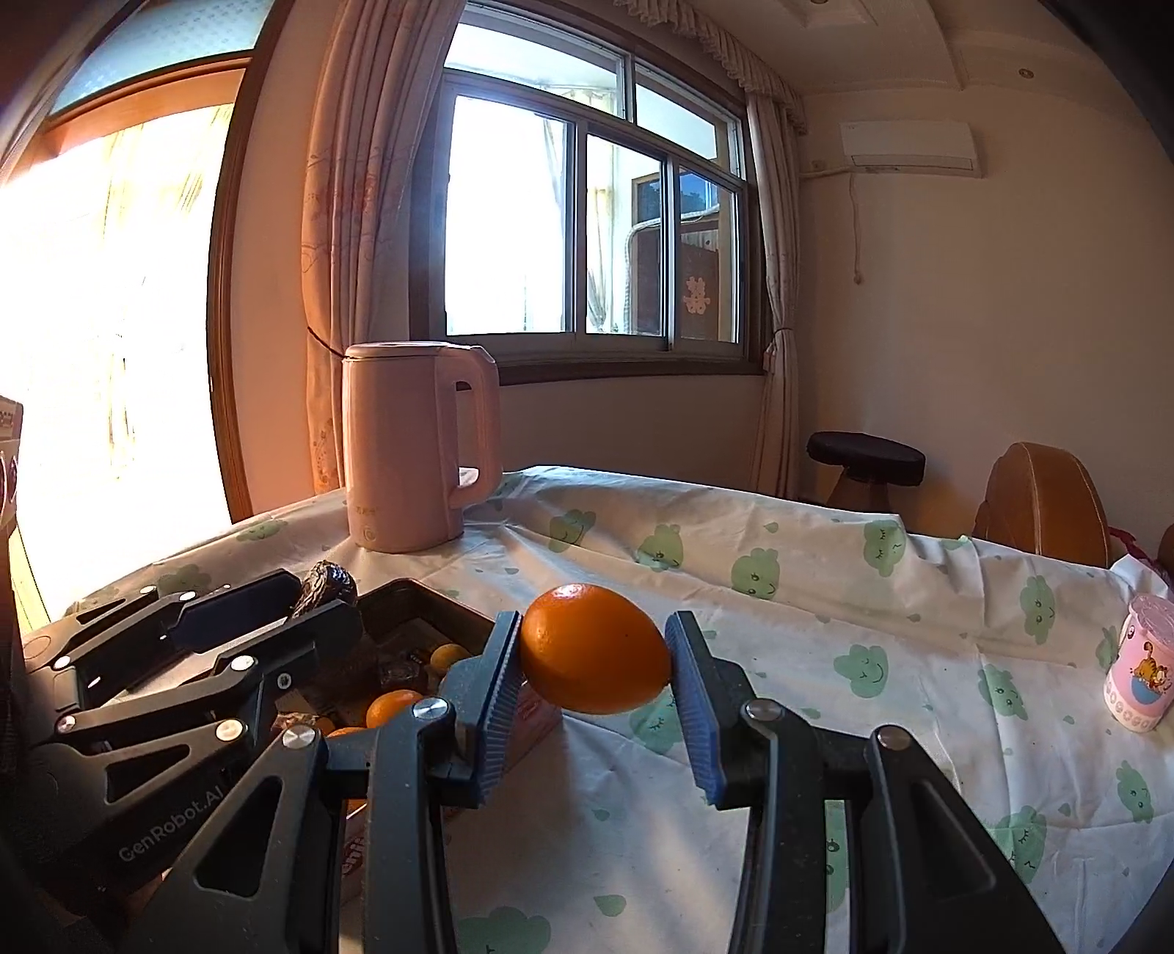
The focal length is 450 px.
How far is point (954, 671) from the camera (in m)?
0.242
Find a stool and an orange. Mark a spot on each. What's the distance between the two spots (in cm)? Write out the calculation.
Stool: pixel (874, 461), depth ≈ 166.1 cm
Orange: pixel (593, 654), depth ≈ 10.0 cm
Offset in the image plane ≈ 123.4 cm
Depth offset = 166.1 - 10.0 = 156.1 cm
Distance = √(offset in the image plane² + depth offset²) = √(123.4² + 156.1²) = 199.0 cm
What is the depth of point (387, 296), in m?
0.949
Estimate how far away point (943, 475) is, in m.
1.808
